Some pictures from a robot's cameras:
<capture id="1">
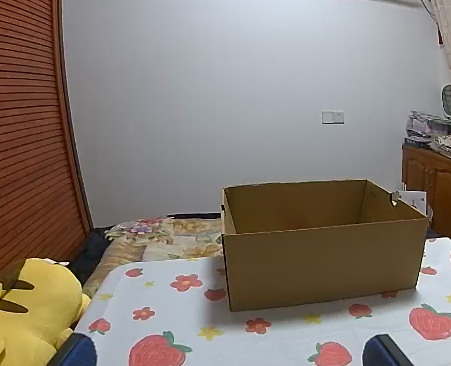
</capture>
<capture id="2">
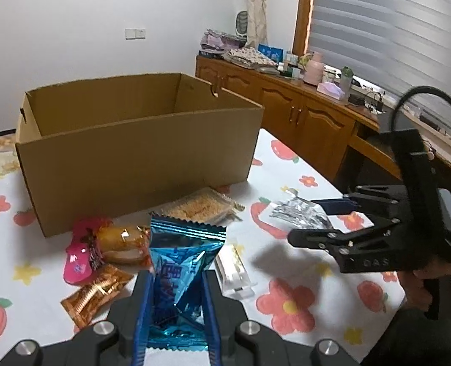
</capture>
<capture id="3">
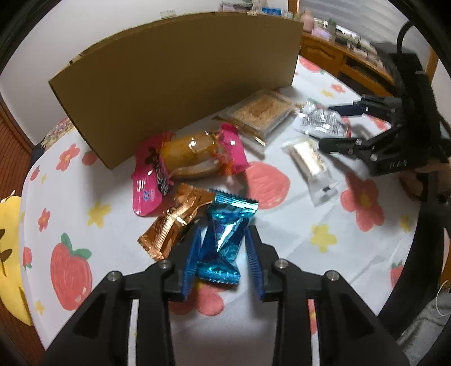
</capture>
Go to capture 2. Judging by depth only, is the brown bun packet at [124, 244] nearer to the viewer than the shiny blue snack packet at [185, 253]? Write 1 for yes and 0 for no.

0

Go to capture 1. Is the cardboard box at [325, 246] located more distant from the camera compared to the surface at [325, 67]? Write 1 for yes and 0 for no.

0

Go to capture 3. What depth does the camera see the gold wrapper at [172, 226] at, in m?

I'd estimate 0.12 m.

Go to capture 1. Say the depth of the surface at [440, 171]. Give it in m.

The depth is 1.75 m.

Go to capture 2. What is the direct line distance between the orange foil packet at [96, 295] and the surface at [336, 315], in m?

Somewhere around 0.24 m.

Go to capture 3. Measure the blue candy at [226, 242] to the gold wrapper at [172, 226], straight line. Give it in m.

Around 0.04 m.

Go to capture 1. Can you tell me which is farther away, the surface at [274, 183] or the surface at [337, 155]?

The surface at [337, 155], it's more distant.

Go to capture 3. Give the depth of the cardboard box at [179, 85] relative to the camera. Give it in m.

About 0.14 m from the camera.

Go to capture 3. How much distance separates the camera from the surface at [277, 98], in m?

0.19 m from the camera.

